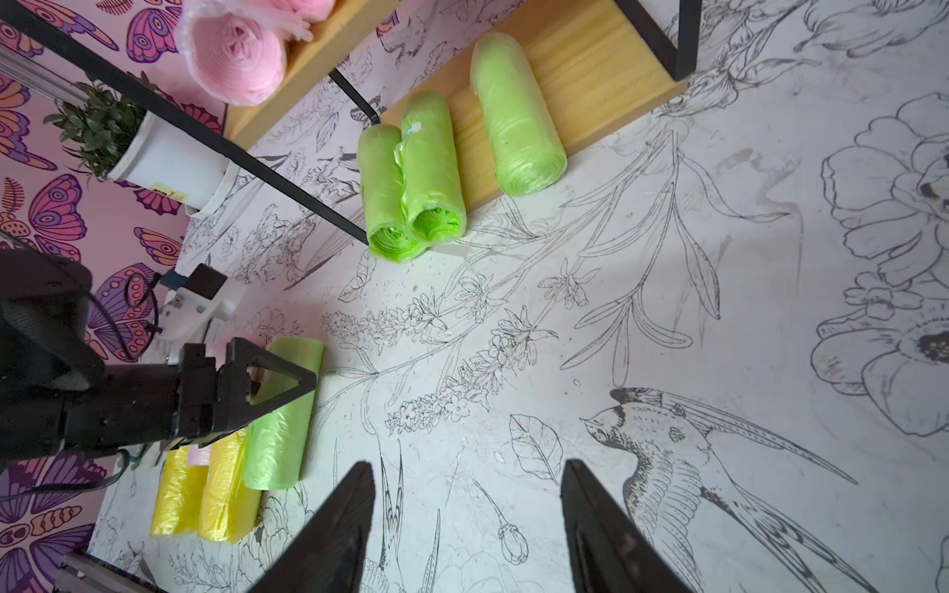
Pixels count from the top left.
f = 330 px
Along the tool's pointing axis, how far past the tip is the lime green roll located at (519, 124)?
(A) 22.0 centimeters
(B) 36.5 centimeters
(A) 22.0 centimeters

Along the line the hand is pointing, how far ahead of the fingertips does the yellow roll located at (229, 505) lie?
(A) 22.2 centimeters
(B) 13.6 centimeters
(B) 13.6 centimeters

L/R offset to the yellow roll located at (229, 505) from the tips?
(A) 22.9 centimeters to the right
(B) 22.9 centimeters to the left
(B) 22.9 centimeters to the left

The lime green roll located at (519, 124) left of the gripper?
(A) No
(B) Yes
(A) No

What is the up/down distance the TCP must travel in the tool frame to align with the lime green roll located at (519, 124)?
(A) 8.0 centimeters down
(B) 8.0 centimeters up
(B) 8.0 centimeters up

